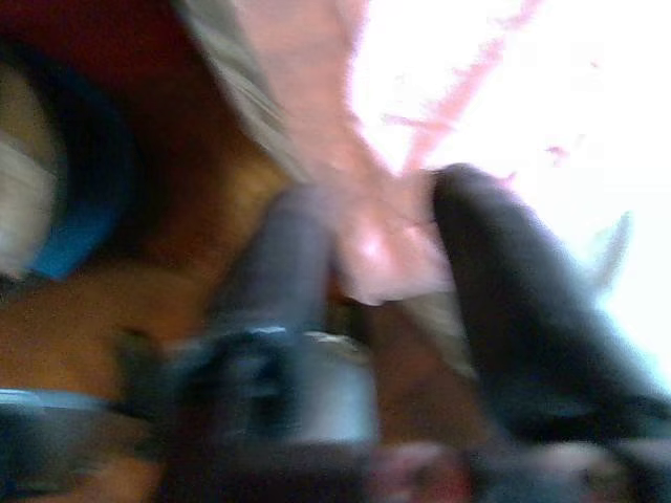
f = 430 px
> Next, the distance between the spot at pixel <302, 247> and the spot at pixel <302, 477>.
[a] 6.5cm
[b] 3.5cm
[b] 3.5cm
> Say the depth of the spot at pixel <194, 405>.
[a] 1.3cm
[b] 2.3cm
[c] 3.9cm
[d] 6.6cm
[d] 6.6cm
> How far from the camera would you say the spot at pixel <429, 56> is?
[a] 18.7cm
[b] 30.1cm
[a] 18.7cm
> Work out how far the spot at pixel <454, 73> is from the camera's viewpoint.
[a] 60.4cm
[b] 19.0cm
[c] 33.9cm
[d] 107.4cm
[b] 19.0cm
